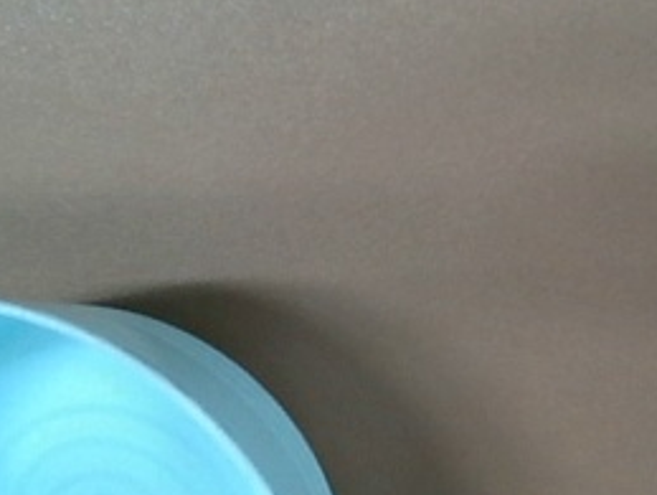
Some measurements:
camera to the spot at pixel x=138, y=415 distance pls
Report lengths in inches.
About 7.3 inches from the camera.
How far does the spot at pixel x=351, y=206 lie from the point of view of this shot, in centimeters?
The camera is 17.2 centimeters from the spot at pixel x=351, y=206.
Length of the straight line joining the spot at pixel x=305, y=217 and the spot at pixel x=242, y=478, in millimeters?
Roughly 50 millimeters.
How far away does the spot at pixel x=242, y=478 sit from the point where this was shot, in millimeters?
Roughly 182 millimeters.
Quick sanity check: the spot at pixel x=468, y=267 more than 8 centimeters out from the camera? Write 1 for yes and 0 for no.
1
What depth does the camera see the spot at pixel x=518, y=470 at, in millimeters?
172 millimeters from the camera.
